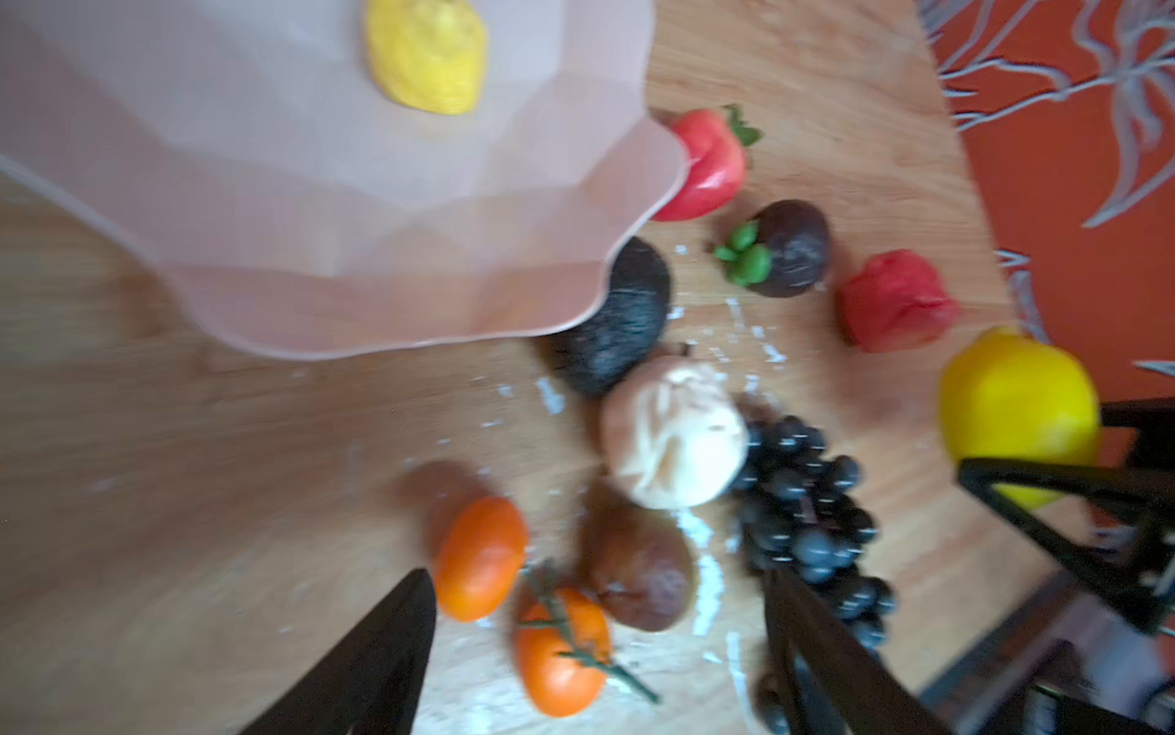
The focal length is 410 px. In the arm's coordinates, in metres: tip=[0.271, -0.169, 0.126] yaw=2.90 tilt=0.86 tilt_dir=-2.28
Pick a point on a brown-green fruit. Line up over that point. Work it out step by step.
Brown-green fruit: at (639, 574)
Going straight down, the gripper lands at: (506, 546)
Offset right in the picture ~ 0.055 m
Offset up in the picture ~ -0.012 m
Picture right, in the arm's axes = (cos(yaw), sin(yaw)) = (cos(2.90), sin(2.90)) = (-0.971, 0.239)
Picture up, in the arm's axes = (-sin(yaw), cos(yaw)) = (-0.239, -0.971)
Move = offset right * picture right + offset up * picture up = 0.055 * (-0.971, 0.239) + (-0.012) * (-0.239, -0.971) = (-0.051, 0.025) m
Goal = tip + move = (0.271, -0.169) + (-0.051, 0.025) = (0.220, -0.144) m
Distance to move = sqrt((-0.051)**2 + 0.025**2) = 0.057 m
Lined up to begin with (within 0.02 m)? 0.057 >= 0.02, so no
